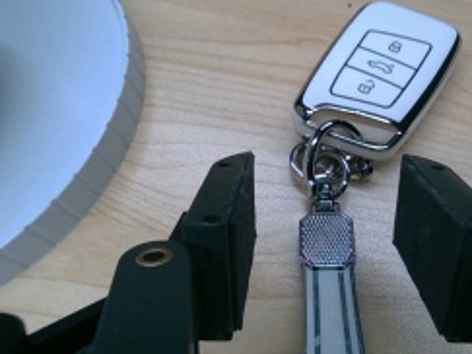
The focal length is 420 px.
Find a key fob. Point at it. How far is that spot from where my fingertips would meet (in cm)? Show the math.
Where the fingertips would meet: pixel (326, 199), depth ≈ 11.2 cm
Key fob: pixel (373, 84), depth ≈ 13.6 cm
Forward = object depth - fingertip depth = 13.6 - 11.2 = 2.4 cm
Right of the fingertips ≈ 1.7 cm
Down from the fingertips ≈ -3.5 cm
Distance = √(forward² + right² + down²) = √(2.4² + 1.7² + (-3.5)²) = 4.6 cm
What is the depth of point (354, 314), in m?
0.111
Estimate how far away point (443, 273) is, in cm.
7.8
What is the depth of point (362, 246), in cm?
13.2
